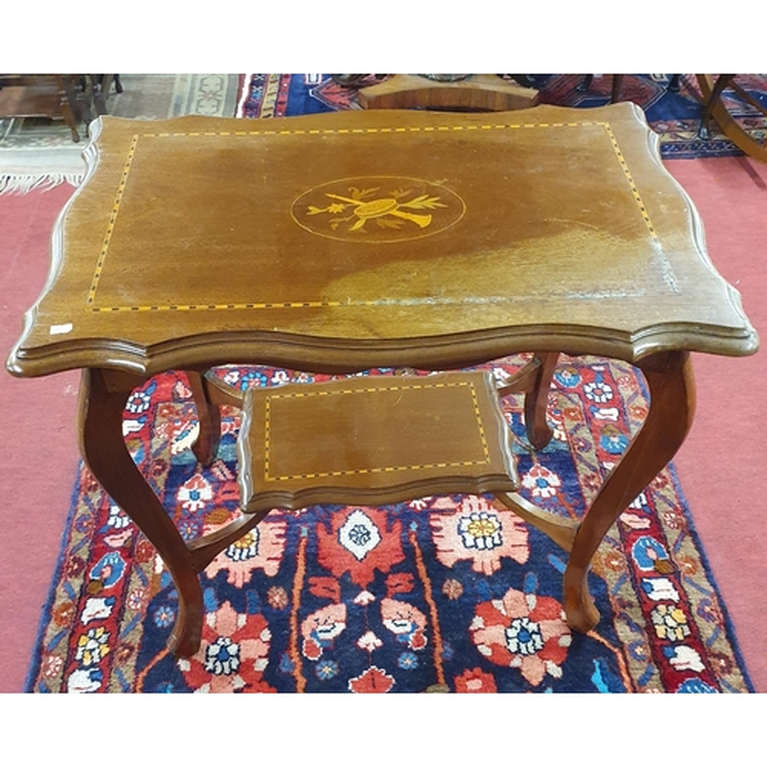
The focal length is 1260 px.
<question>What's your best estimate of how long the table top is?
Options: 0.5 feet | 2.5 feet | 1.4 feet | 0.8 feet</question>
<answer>2.5 feet</answer>
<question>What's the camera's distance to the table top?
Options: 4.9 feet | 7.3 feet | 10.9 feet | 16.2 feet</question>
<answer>4.9 feet</answer>
